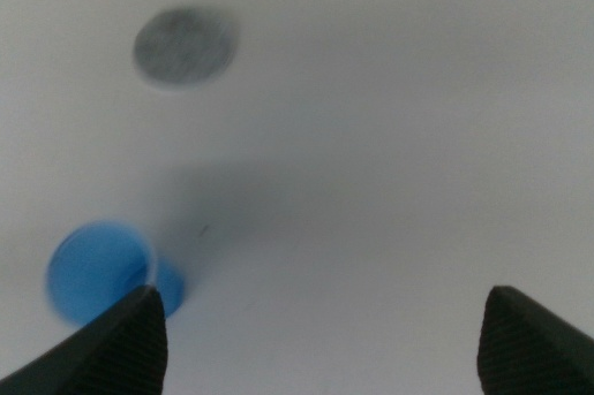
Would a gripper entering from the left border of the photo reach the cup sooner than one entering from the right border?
Yes.
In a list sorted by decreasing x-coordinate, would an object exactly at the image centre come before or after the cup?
Before.
